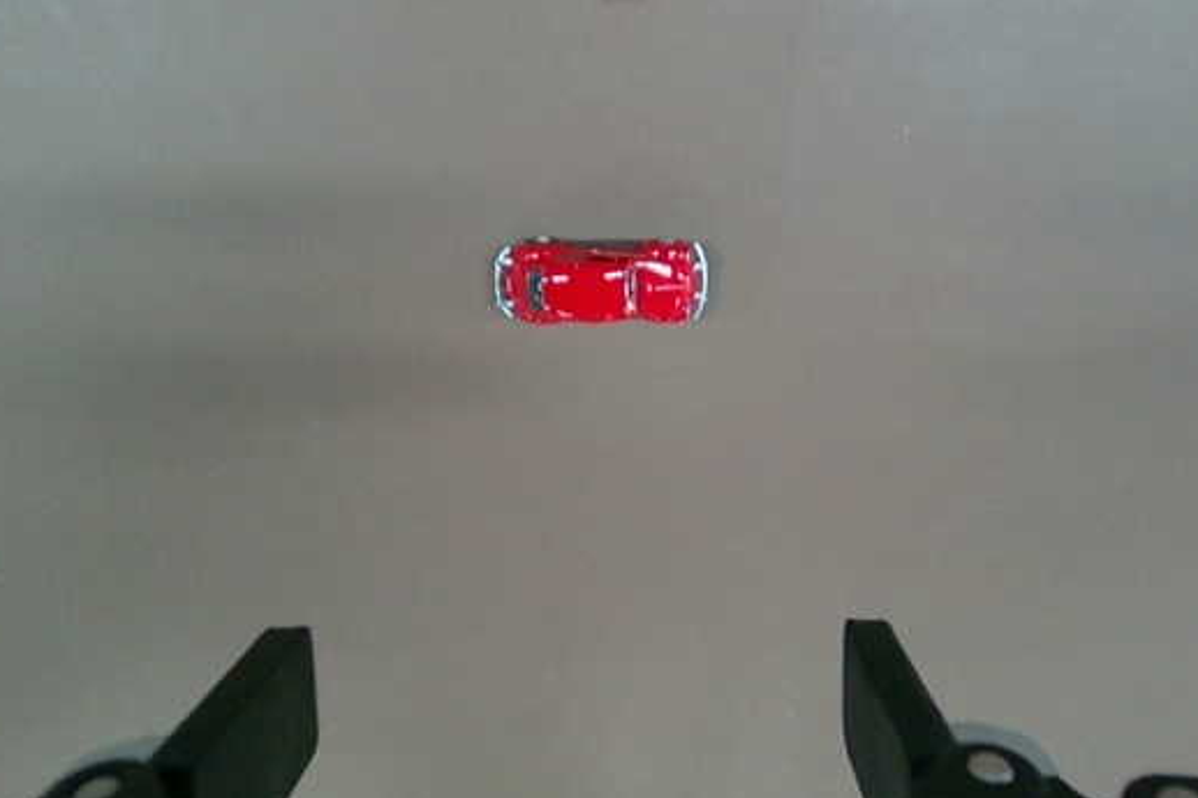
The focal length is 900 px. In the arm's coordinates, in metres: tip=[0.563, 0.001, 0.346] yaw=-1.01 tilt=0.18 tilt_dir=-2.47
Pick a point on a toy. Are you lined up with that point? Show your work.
Toy: at (600, 283)
Spot straight below the gripper: (608, 252)
Offset right in the image ≈ -0.005 m
Offset up in the image ≈ -0.015 m
Image right, in the arm's axes = (cos(yaw), sin(yaw)) = (cos(-1.01), sin(-1.01)) = (0.532, -0.847)
Image up, in the arm's axes = (-sin(yaw), cos(yaw)) = (0.847, 0.532)
Move = offset right × image right + offset up × image up = -0.005 × (0.532, -0.847) + (-0.015) × (0.847, 0.532) = (-0.015, -0.004) m
New position = tip + move = (0.563, 0.001) + (-0.015, -0.004) = (0.548, -0.003) m
Distance to move = √((-0.015)² + (-0.004)²) = 0.016 m
Lined up (within 0.02 m)? 0.016 < 0.02, so yes
